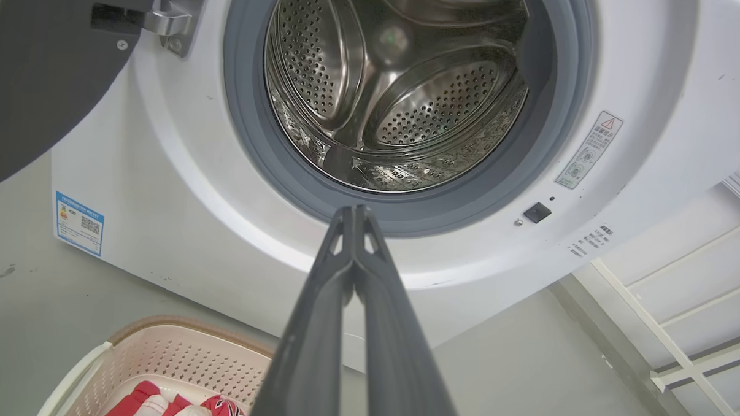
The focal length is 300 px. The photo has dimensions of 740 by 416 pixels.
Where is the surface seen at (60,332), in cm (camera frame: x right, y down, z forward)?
(-43.5, 17.6, 39.4)

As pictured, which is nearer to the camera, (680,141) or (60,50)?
(60,50)

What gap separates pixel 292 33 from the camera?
0.620 metres

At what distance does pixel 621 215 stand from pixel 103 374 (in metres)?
0.598

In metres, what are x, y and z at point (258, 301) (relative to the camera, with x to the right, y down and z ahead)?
(-0.179, 0.150, 0.480)

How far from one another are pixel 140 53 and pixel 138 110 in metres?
0.058

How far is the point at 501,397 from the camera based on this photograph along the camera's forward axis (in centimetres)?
86.2

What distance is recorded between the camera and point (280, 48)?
634 mm

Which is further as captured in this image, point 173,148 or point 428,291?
point 428,291

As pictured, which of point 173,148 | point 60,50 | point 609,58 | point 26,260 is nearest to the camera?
point 60,50

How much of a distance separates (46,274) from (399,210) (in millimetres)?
539

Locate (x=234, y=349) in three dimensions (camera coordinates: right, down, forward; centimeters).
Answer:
(-17.8, 18.6, 39.3)

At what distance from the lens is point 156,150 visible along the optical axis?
0.319 m

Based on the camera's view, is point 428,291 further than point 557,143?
Yes

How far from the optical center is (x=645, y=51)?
0.245 metres

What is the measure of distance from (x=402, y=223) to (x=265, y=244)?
18.6 cm

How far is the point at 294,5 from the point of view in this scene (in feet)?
1.930

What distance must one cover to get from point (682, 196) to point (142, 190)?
606mm

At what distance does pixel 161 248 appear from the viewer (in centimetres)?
42.1

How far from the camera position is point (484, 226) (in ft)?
1.239

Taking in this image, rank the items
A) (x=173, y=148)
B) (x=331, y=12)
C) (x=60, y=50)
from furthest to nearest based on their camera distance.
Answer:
1. (x=331, y=12)
2. (x=173, y=148)
3. (x=60, y=50)

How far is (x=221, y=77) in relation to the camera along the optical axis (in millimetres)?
288

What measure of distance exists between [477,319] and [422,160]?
1.275ft
